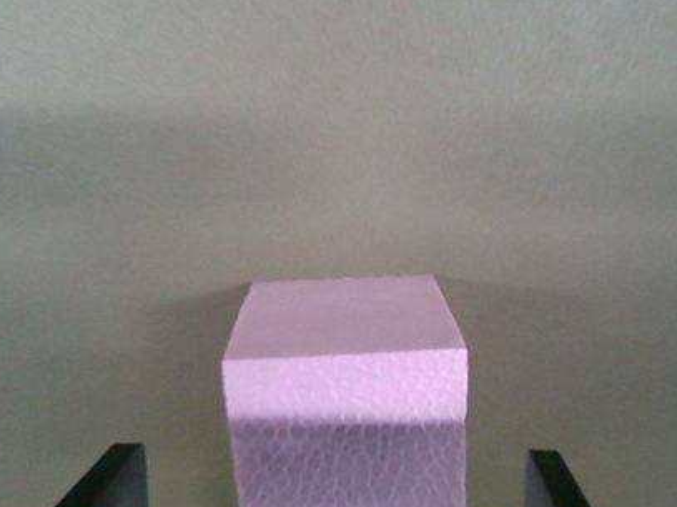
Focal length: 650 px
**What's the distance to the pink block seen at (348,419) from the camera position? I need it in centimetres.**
Depth: 14.6 centimetres.

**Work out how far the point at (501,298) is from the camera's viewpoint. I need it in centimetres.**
The point at (501,298) sits about 20.8 centimetres away.

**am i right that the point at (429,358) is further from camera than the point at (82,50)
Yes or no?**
no

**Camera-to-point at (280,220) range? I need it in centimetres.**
Maybe 20.2 centimetres.

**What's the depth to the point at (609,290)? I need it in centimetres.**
Maybe 20.6 centimetres.

